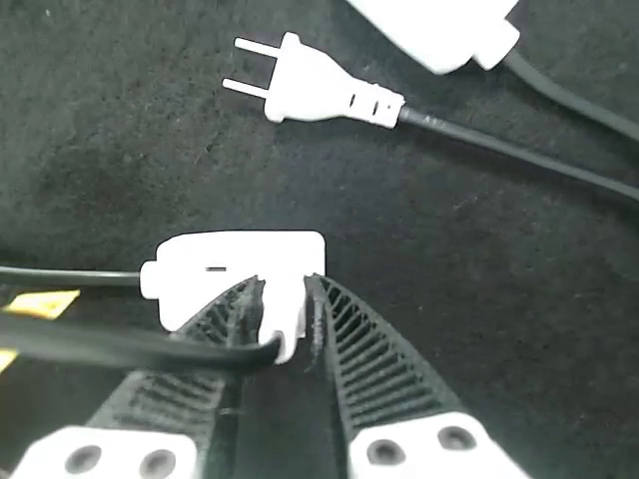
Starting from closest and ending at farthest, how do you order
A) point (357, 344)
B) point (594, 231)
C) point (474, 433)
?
1. point (474, 433)
2. point (357, 344)
3. point (594, 231)

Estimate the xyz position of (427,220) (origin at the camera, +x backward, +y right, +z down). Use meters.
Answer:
(-0.137, 0.030, -0.006)

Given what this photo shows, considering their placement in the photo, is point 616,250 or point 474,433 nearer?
point 474,433

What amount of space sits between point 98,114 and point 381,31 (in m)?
0.089

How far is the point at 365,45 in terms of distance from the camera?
13.3 cm

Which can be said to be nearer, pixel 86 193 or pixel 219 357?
pixel 219 357

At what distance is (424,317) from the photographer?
0.139m

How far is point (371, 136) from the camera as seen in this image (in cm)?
13.5

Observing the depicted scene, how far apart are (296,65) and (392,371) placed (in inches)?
3.39

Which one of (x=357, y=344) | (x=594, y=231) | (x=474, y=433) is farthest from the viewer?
(x=594, y=231)

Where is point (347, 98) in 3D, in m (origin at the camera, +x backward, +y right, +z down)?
(-0.128, 0.005, -0.040)

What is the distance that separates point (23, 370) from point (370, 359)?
126mm

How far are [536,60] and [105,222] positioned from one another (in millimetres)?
139

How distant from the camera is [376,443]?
0.077m

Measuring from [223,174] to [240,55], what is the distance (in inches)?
1.40

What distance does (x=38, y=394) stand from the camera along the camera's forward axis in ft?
0.498

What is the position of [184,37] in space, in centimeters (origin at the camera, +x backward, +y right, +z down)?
(-13.5, -4.3, -6.0)

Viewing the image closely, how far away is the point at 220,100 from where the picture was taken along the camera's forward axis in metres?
0.137

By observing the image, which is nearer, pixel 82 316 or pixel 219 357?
pixel 219 357

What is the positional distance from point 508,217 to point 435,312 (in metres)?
0.036

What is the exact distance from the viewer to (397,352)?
0.099 metres

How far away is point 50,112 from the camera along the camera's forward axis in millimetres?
140

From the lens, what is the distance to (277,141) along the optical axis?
13.7cm
